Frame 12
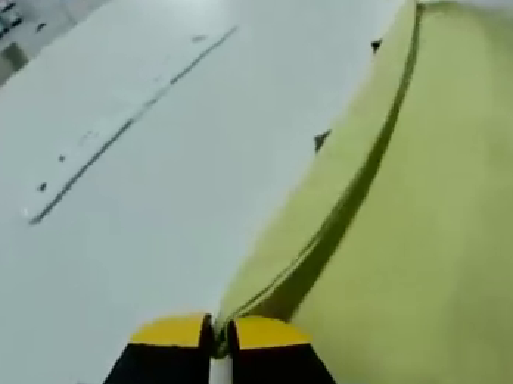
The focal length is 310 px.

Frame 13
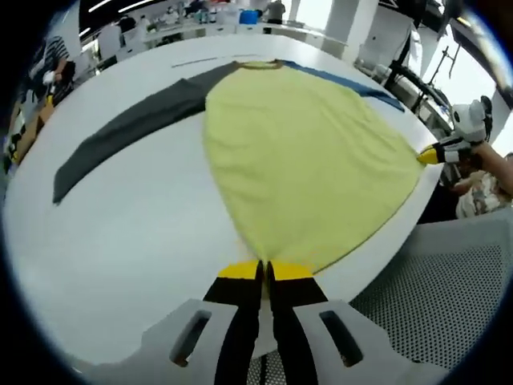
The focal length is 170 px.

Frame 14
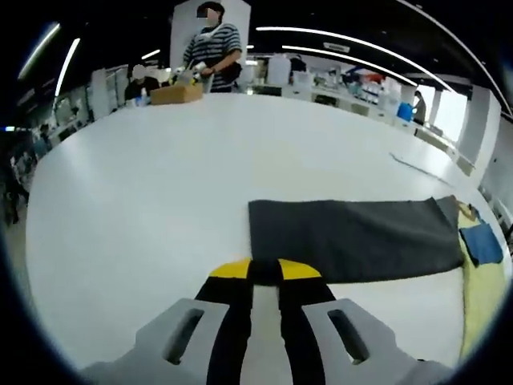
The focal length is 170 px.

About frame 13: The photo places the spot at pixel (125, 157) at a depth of 167 mm.
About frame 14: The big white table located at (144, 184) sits 195 mm from the camera.
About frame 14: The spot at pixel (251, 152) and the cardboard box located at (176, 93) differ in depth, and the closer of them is the spot at pixel (251, 152).
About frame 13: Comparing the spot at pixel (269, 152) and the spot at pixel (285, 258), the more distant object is the spot at pixel (269, 152).
